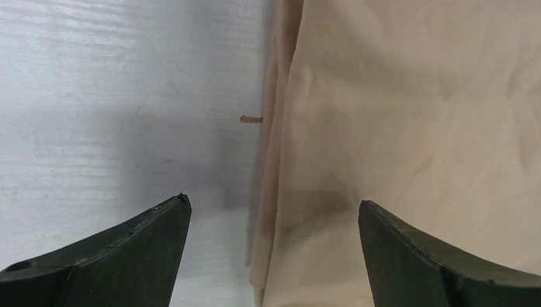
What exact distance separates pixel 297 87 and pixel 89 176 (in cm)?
9.9

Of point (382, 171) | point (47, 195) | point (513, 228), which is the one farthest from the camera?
point (513, 228)

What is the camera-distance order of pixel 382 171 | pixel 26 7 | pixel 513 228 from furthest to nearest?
pixel 513 228, pixel 382 171, pixel 26 7

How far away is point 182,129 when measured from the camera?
0.499 ft

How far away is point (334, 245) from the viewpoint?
17.9cm

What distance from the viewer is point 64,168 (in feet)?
0.477

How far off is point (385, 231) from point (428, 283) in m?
0.034

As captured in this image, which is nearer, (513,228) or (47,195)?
(47,195)

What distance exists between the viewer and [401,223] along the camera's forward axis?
109 mm

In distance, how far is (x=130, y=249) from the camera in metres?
0.097

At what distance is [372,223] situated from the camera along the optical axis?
0.409 ft

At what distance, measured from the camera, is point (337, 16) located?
0.461ft

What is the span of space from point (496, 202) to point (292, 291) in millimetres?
140

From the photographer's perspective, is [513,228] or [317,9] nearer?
[317,9]

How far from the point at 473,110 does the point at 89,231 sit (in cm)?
20.4

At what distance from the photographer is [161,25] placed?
0.137m

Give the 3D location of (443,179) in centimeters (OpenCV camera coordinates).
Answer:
(10.0, 1.5, 18.8)

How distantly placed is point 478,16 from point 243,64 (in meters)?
0.114

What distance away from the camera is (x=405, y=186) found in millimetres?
183

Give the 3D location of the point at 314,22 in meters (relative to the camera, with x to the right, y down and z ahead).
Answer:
(0.019, -0.054, 0.141)

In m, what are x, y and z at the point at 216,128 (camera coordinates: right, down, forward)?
(-0.024, -0.011, 0.156)

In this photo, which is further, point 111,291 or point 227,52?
point 227,52

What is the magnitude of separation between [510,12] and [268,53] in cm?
12.1
